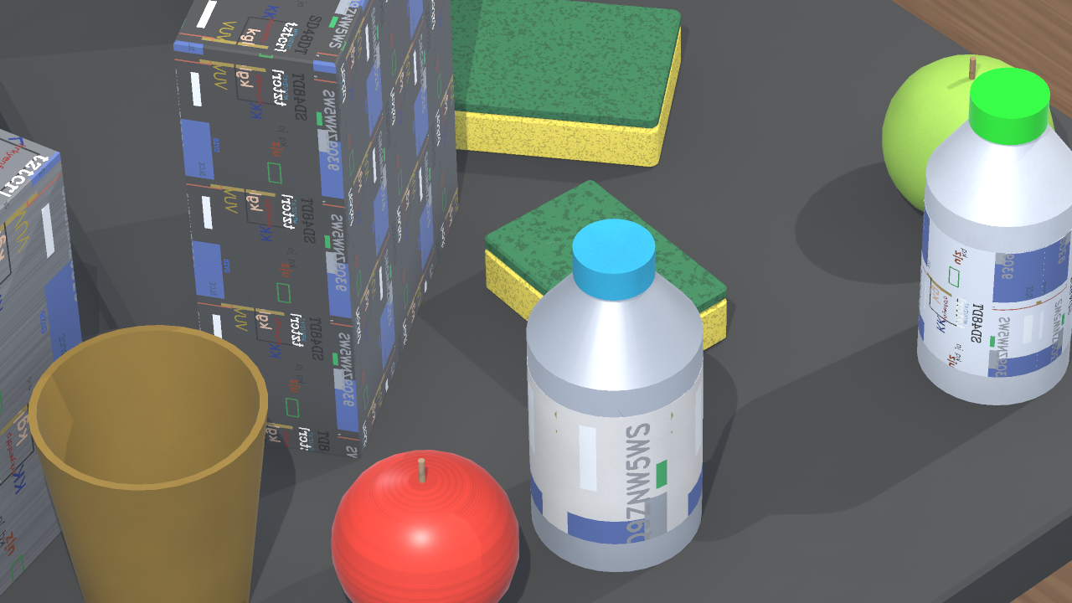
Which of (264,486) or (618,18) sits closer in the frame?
(264,486)

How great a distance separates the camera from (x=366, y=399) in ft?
5.821

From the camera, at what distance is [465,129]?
190.5 cm

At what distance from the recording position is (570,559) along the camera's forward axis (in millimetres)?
1735

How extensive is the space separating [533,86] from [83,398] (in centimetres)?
29.4

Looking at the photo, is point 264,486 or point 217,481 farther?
point 264,486

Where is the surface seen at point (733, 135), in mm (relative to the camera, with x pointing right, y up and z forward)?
(82, 69, 1919)

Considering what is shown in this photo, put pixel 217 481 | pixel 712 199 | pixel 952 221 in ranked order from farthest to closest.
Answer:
pixel 712 199 → pixel 952 221 → pixel 217 481

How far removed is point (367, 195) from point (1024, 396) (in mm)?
274

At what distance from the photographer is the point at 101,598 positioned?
1688 mm

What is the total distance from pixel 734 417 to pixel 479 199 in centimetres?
16.6

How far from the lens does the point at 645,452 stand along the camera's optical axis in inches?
66.64

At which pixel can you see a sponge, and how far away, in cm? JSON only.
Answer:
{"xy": [564, 79], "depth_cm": 190.5}

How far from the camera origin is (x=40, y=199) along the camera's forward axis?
165.3 centimetres

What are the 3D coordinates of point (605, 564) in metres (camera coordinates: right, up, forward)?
(0.026, -0.099, 1.730)

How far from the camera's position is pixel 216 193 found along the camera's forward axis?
170.4 cm

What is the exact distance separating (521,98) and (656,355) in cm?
25.2

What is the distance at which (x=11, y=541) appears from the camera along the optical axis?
172.1cm
